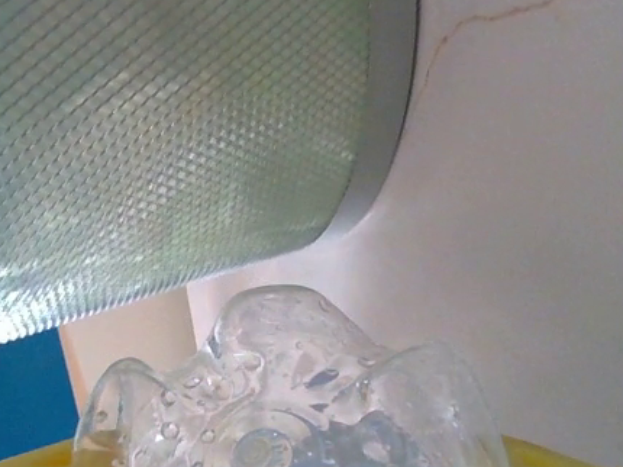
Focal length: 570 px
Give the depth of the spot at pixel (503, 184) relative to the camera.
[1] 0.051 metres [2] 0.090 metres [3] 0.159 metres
[3] 0.159 metres

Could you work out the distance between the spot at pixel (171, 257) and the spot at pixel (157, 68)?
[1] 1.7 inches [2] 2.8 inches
[2] 2.8 inches

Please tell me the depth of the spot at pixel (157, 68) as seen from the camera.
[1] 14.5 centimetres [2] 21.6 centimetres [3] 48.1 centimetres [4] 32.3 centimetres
[1] 14.5 centimetres

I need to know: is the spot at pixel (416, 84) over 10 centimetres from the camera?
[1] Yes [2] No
[1] Yes

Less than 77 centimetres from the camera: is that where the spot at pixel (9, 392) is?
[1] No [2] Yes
[2] Yes

